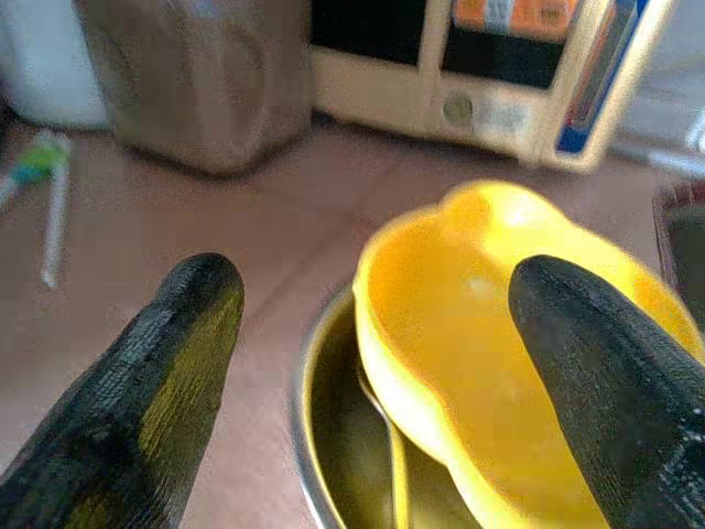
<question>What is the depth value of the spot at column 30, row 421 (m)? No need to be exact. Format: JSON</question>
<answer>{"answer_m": 0.16}</answer>
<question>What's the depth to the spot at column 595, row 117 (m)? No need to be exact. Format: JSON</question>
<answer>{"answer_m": 0.28}</answer>
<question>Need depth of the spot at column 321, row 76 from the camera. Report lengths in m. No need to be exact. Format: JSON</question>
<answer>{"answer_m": 0.33}</answer>
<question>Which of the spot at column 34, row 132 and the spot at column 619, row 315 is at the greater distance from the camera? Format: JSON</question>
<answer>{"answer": "spot at column 34, row 132"}</answer>
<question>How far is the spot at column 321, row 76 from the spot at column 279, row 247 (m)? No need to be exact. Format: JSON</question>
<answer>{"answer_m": 0.15}</answer>
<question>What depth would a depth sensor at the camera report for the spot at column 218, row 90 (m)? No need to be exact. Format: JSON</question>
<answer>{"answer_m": 0.25}</answer>
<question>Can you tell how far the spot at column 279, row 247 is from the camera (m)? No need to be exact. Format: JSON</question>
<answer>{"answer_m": 0.25}</answer>
